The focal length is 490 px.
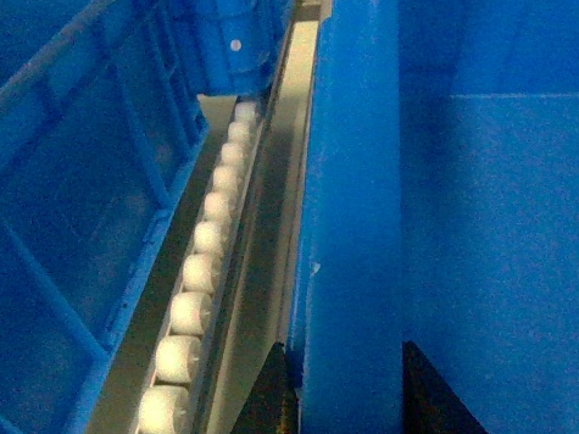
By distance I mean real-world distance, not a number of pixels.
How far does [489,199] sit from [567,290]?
0.062 m

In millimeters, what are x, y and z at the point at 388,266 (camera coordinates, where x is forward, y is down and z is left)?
(86, 9, -17)

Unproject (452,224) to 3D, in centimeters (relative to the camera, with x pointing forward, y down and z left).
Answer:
(26.3, 0.4, -8.8)

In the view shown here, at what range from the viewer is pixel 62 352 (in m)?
0.263

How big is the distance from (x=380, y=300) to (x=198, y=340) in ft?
0.870

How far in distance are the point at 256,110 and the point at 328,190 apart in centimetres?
43.6

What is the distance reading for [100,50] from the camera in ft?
1.007

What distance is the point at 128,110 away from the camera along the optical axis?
0.342m

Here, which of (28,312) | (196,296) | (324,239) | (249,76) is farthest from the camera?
(249,76)

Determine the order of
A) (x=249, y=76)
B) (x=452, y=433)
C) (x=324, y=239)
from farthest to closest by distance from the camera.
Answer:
1. (x=249, y=76)
2. (x=324, y=239)
3. (x=452, y=433)

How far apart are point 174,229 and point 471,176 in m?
0.254

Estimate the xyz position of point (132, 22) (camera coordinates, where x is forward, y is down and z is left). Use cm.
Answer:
(34.6, -13.2, 10.6)

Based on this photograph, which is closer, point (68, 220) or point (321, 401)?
point (321, 401)

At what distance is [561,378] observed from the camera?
21.6 centimetres

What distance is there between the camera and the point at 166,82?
1.303ft

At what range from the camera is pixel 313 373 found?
7.8 cm

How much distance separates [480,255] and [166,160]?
25.9 centimetres

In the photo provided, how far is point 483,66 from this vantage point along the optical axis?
29.0 cm

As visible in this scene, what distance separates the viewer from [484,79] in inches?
11.70

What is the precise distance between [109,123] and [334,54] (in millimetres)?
242

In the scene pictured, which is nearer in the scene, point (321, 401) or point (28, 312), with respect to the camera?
point (321, 401)

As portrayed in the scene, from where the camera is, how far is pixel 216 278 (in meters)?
0.367

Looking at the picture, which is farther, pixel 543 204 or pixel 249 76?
pixel 249 76
